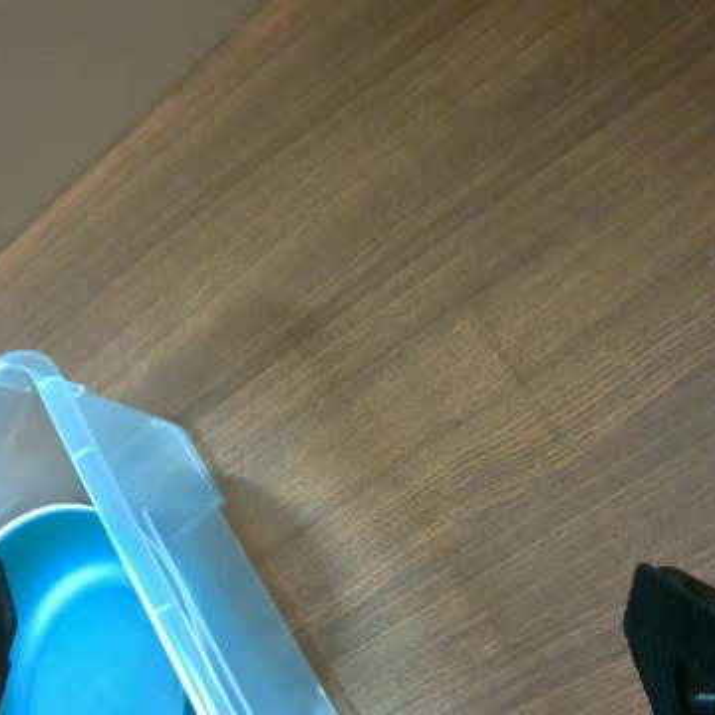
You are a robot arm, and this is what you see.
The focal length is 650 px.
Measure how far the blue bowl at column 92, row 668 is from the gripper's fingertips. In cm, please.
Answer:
35.3 centimetres
